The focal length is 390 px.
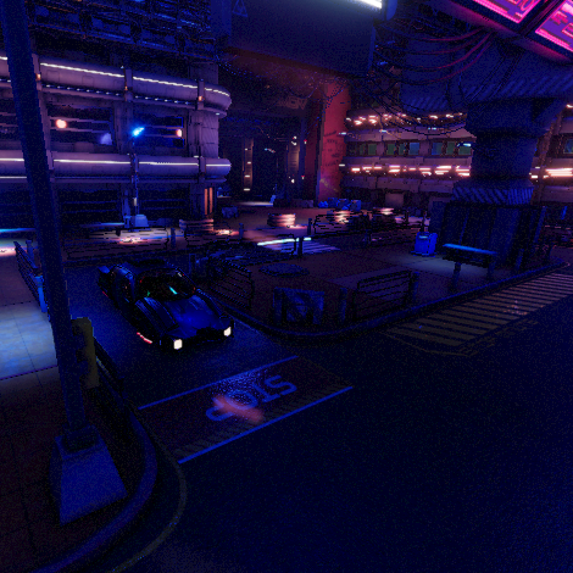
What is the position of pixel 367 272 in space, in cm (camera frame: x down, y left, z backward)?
(-55, -349, -1766)

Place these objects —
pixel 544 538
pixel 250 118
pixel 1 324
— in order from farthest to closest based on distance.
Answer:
pixel 250 118 > pixel 1 324 > pixel 544 538

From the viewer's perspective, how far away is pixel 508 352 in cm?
1083

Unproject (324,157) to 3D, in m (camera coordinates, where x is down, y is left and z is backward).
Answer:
(-13.91, -3.98, -44.32)

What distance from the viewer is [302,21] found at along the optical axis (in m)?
5.33

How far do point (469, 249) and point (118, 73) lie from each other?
847 inches

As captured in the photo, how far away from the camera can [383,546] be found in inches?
191

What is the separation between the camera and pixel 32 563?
13.0 ft

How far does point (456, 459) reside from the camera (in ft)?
21.6

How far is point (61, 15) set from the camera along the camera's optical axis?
18379 millimetres

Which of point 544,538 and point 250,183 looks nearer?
point 544,538

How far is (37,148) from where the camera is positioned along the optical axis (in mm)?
3723

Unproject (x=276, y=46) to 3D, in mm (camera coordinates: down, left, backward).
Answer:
(-3008, 159, -5158)

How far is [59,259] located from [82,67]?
22674 mm

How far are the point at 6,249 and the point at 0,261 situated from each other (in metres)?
2.37

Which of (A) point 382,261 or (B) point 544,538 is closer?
(B) point 544,538

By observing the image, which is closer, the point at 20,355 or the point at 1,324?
the point at 20,355

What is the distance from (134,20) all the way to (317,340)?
16180mm

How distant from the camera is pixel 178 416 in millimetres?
7059

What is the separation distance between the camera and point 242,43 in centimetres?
484

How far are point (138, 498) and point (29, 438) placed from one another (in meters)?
2.40

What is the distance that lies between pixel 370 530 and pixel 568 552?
2.46 m

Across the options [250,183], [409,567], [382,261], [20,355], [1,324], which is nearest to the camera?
[409,567]
